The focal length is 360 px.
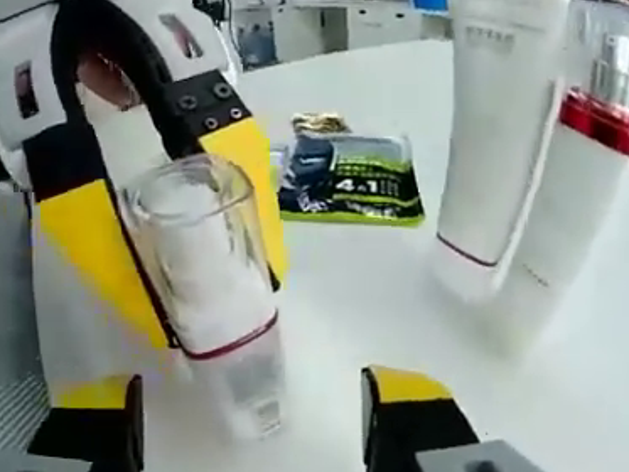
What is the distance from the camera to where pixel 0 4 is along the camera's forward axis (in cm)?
6.5

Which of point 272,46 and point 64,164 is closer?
point 64,164

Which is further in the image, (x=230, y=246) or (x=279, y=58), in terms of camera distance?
(x=279, y=58)

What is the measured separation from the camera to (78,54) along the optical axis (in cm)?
11.1

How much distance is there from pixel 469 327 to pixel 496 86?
0.410 ft

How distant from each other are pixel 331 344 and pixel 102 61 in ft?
0.59

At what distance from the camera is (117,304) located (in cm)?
7.7

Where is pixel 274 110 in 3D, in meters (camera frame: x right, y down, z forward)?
(-0.052, -0.173, 0.464)

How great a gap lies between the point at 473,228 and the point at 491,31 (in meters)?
0.09

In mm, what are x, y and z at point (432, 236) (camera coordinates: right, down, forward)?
(85, 1, 245)

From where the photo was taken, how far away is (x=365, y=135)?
379 mm

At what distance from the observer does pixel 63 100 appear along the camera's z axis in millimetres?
80

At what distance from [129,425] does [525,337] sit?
0.18 metres

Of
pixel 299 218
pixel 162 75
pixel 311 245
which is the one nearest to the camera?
pixel 162 75

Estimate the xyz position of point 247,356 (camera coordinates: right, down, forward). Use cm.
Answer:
(-1.8, 3.4, 9.3)

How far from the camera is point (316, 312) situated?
7.75 inches

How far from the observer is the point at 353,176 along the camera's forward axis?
305 millimetres

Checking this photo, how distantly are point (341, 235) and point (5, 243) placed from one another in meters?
0.30

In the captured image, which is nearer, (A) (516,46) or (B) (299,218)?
(A) (516,46)

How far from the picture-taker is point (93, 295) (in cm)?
20.5

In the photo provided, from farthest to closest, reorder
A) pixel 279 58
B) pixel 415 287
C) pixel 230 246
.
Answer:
pixel 279 58 > pixel 415 287 > pixel 230 246

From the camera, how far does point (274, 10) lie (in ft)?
10.32

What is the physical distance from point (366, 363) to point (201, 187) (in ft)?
0.43
